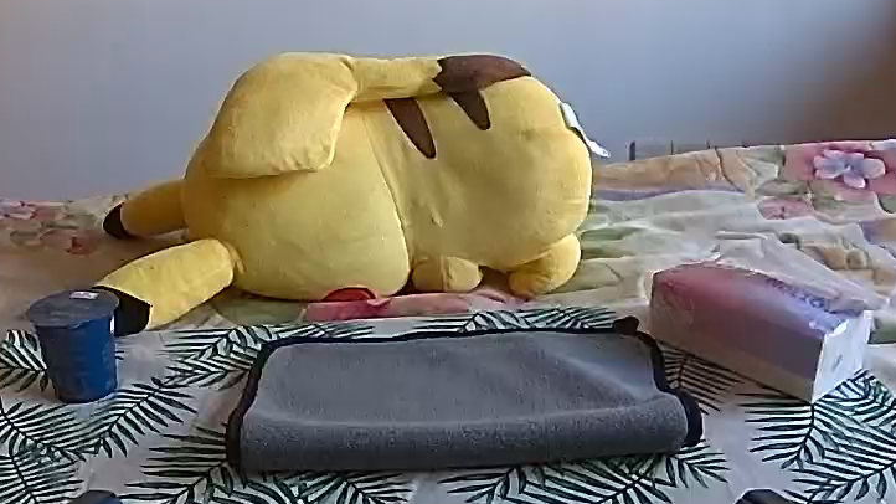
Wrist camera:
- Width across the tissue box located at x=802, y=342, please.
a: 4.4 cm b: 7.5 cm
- b: 7.5 cm
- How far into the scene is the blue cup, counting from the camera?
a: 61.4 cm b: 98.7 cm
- a: 61.4 cm
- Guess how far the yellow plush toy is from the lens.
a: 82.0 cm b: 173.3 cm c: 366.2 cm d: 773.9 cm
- a: 82.0 cm
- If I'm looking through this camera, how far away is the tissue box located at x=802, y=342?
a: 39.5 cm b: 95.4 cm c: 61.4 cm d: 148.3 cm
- c: 61.4 cm
